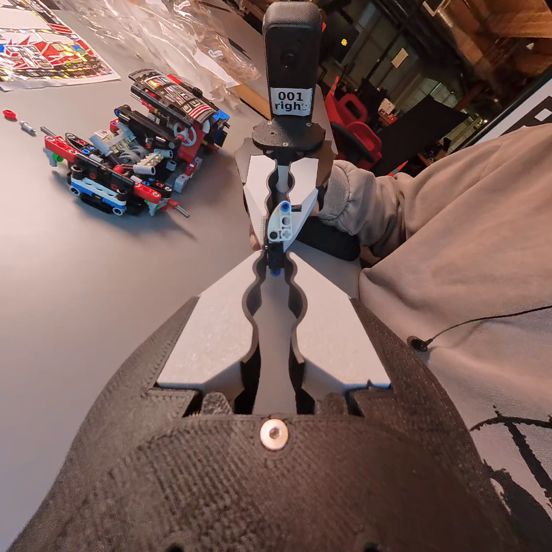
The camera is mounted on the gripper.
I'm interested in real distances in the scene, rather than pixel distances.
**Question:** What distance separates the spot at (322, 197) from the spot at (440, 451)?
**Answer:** 0.2 m

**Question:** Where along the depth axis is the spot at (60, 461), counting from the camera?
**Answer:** 0.1 m

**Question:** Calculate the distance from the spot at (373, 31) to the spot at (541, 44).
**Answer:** 2.7 m

